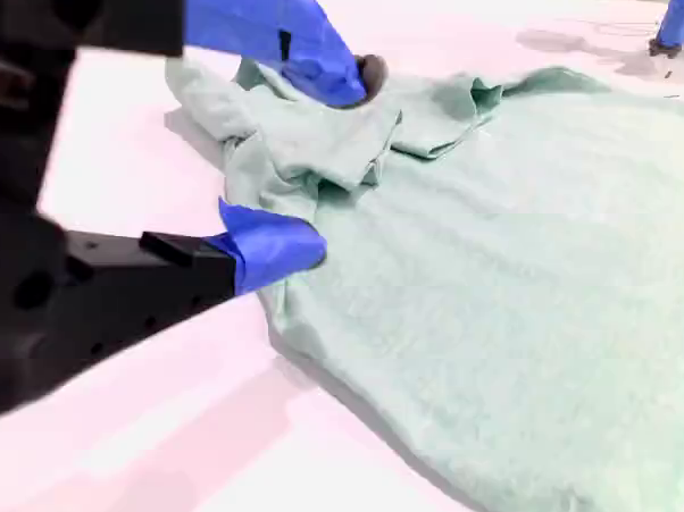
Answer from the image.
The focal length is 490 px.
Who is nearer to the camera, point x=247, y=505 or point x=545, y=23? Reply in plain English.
Measured from the camera, the closer of point x=247, y=505 and point x=545, y=23 is point x=247, y=505.

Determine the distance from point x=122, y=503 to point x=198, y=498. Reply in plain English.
As the crow flies, point x=122, y=503 to point x=198, y=498 is 1.8 centimeters.

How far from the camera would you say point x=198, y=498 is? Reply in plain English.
The camera sees point x=198, y=498 at a depth of 13.0 centimeters.

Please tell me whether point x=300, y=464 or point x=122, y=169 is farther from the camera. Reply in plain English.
Comparing point x=122, y=169 and point x=300, y=464, the more distant object is point x=122, y=169.

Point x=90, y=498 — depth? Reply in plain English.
The distance between the lens and point x=90, y=498 is 13.1 centimeters.

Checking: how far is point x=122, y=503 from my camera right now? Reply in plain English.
Point x=122, y=503 appears at a camera distance of 13.0 centimeters.

